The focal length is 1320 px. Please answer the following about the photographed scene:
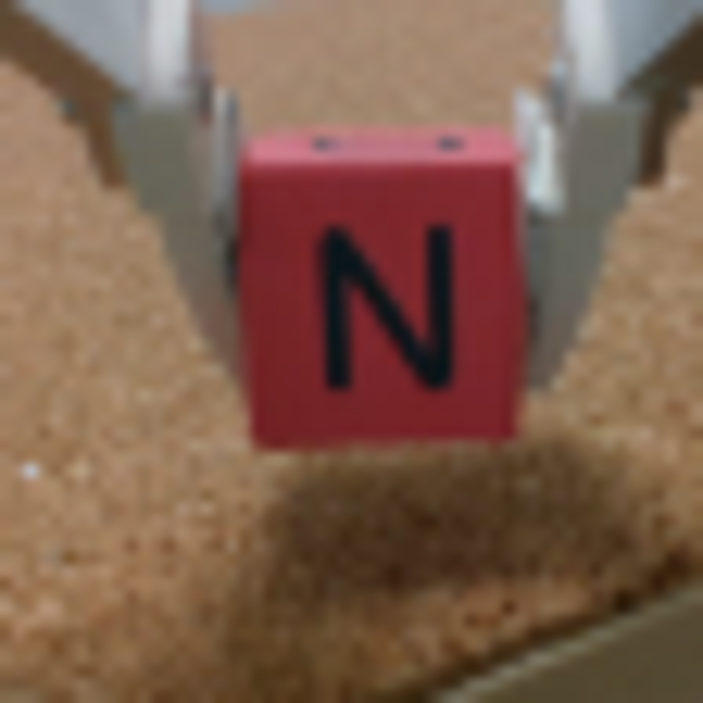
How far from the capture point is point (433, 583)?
0.16m

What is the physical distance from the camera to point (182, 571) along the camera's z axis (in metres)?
0.17

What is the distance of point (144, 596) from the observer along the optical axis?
0.17 meters

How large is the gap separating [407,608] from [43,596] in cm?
4.7

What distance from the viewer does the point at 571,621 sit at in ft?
0.52

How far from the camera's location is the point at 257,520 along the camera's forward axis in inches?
7.07

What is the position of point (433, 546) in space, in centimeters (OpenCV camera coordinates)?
(1.1, 2.5, 17.0)

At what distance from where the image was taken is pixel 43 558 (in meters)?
0.18

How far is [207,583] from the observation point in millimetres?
169

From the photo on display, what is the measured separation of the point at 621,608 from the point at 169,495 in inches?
2.59

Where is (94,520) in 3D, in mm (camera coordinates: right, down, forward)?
(-35, 23, 185)

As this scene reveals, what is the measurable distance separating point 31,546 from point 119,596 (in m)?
0.02

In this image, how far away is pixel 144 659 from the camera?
0.16 metres

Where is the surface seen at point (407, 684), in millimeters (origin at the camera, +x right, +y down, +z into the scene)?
(6, 38, 151)

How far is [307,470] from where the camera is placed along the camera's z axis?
0.19 meters

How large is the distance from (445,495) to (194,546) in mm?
34
